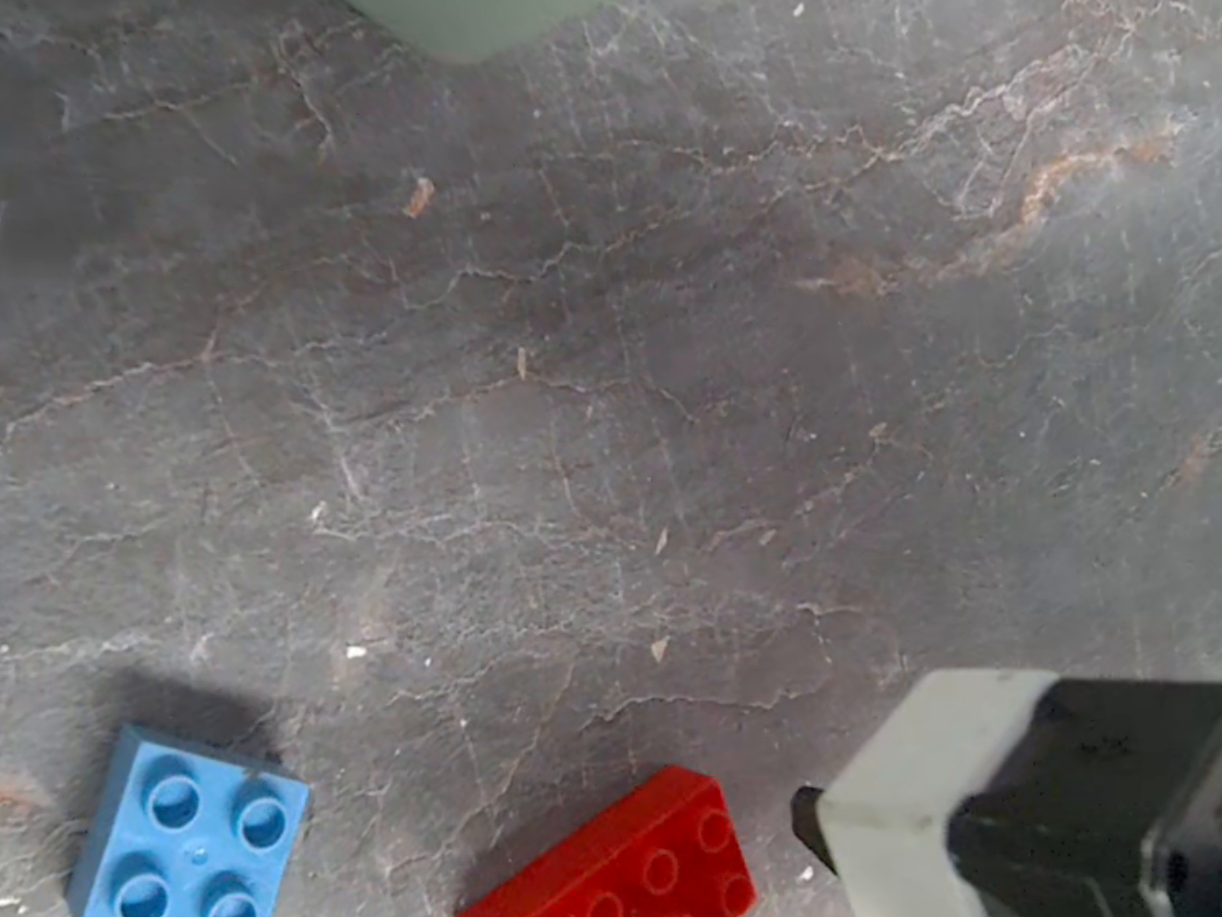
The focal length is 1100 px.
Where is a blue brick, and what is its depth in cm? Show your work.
Location: (189, 848)
Edges: (94, 825), (280, 884)
Size in the image = √((280 − 94)² + (884 − 825)²) = 195 px
Physical size ≈ 3.4 cm
Depth = focal length × physical size ÷ size in the image = 1100 × 3.4 ÷ 195 = 19.2 cm
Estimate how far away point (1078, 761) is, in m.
0.128
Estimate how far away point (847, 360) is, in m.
0.296
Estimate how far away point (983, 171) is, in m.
0.322
